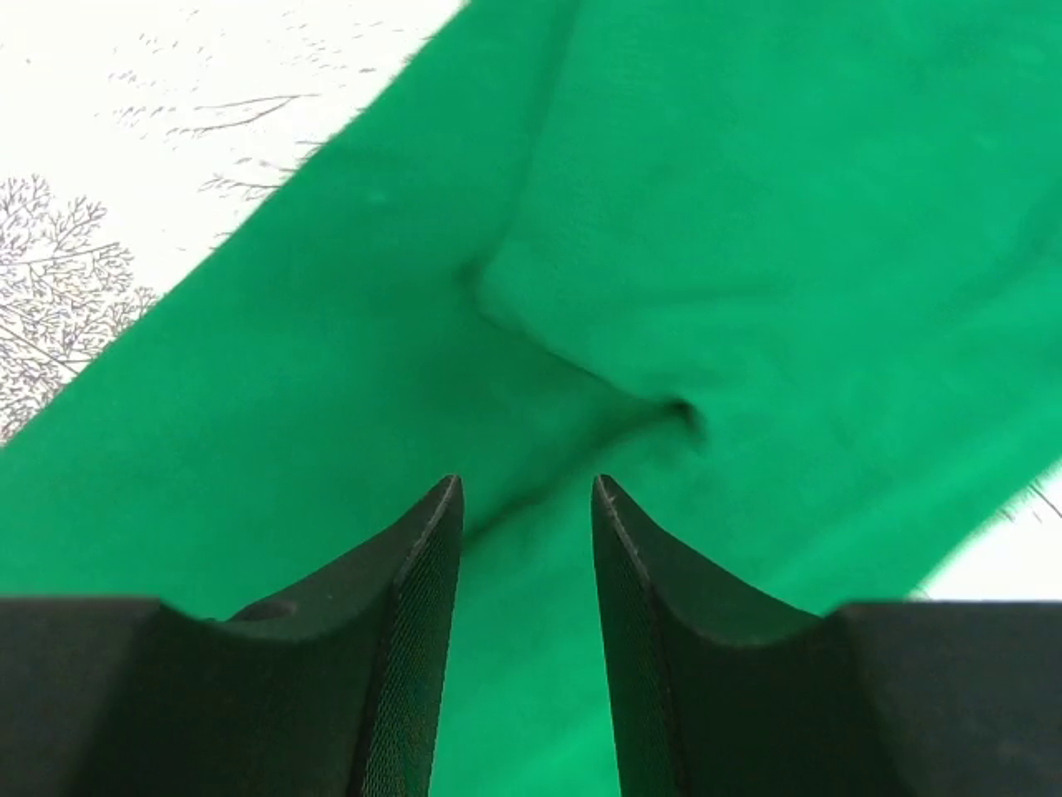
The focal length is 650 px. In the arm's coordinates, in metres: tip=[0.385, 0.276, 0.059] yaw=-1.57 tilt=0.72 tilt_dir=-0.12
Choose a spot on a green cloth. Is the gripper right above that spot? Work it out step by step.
Green cloth: pixel (714, 253)
Where the gripper would land: (511, 447)
Gap right in the picture ≈ 0.058 m
Gap up in the picture ≈ 0.057 m
Picture right, in the arm's axes = (cos(yaw), sin(yaw)) = (cos(-1.57), sin(-1.57)) = (0.001, -1.000)
Picture up, in the arm's axes = (-sin(yaw), cos(yaw)) = (1.000, 0.001)
Move = gap right × picture right + gap up × picture up = 0.058 × (0.001, -1.000) + 0.057 × (1.000, 0.001) = (0.057, -0.058) m
Goal = tip + move = (0.385, 0.276) + (0.057, -0.058) = (0.442, 0.218) m
Distance to move = √(0.057² + (-0.058)²) = 0.081 m
Lined up (within 0.02 m)? 0.081 ≥ 0.02, so no
